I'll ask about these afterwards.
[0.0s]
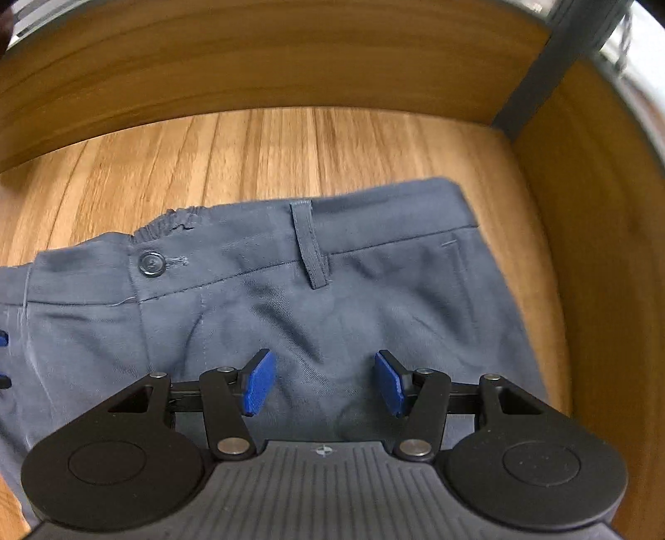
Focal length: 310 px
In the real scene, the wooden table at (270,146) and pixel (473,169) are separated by 15 cm, point to point.
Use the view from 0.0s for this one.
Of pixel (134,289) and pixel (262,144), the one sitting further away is pixel (262,144).
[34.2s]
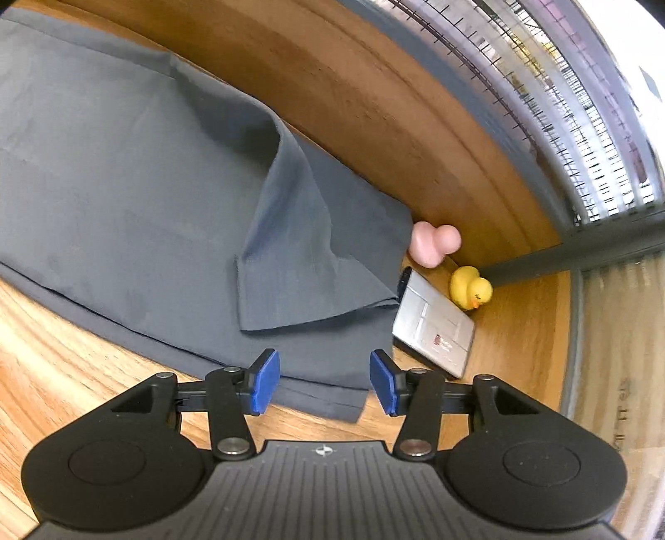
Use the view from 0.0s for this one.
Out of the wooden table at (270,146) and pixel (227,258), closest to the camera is pixel (227,258).
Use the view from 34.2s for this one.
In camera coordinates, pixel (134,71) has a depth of 16 cm.
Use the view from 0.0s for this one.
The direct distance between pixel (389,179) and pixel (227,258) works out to 12 cm.
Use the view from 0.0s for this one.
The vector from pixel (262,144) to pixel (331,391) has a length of 17 cm.
